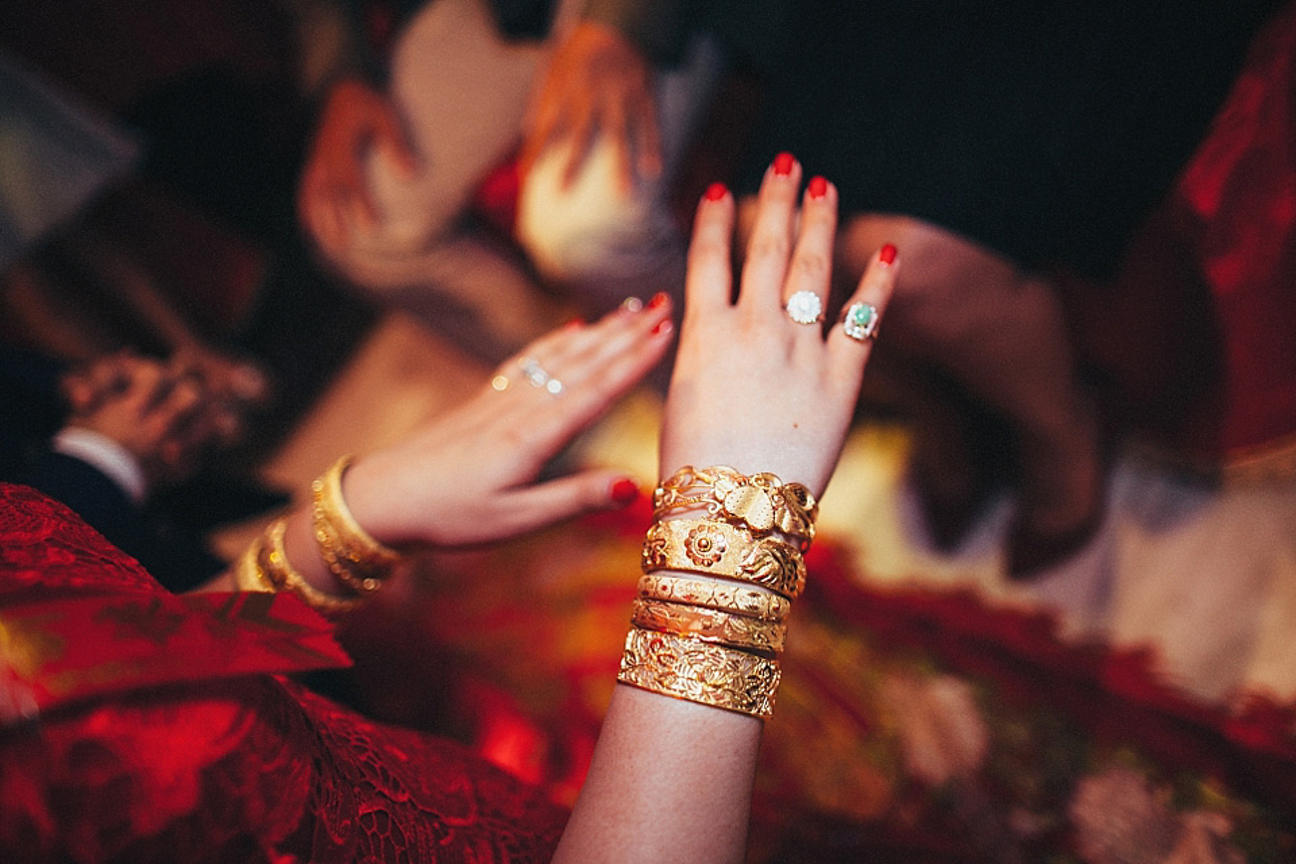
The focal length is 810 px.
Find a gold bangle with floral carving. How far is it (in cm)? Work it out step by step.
Pixel: (725, 554)
Endpoints: (644, 537), (805, 570)
Size in the image = √((805 − 644)² + (570 − 537)²) = 164 px
True size ≈ 6.5 cm
Distance = focal length × true size / size in the image = 810 × 6.5 / 164 = 32.1 cm
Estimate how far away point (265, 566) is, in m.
0.424
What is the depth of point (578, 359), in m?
0.464
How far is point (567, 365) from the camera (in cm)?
46.4
